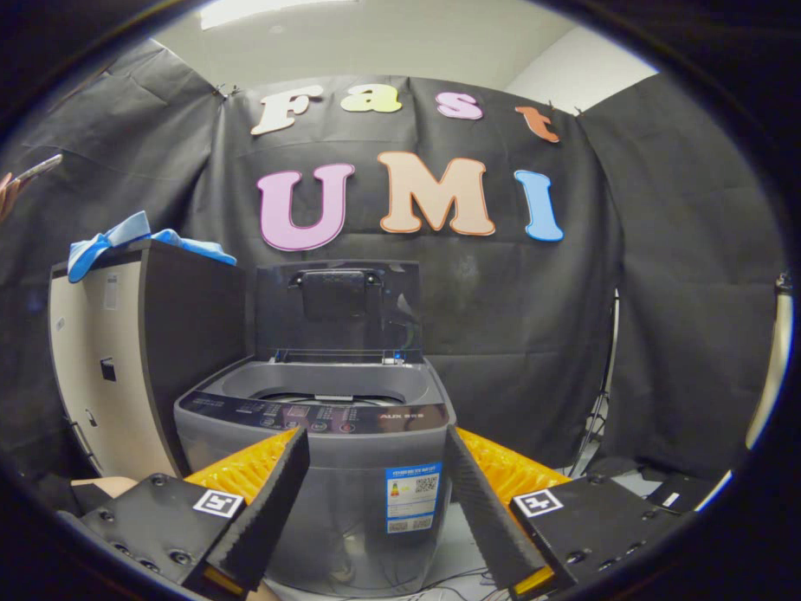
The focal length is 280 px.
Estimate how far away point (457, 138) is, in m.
0.73
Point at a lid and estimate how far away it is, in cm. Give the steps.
Position in the image: (337, 306)
Opposite edges: (255, 311), (418, 311)
Span in pixels = 418 - 255 = 163 px
Actual span ≈ 35.0 cm
Depth = focal length · actual span / span in pixels = 280 · 35.0 / 163 = 60.1 cm
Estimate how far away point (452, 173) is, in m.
0.74
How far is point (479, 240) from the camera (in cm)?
76.8
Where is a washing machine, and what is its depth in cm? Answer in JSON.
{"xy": [337, 378], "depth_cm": 52.4}
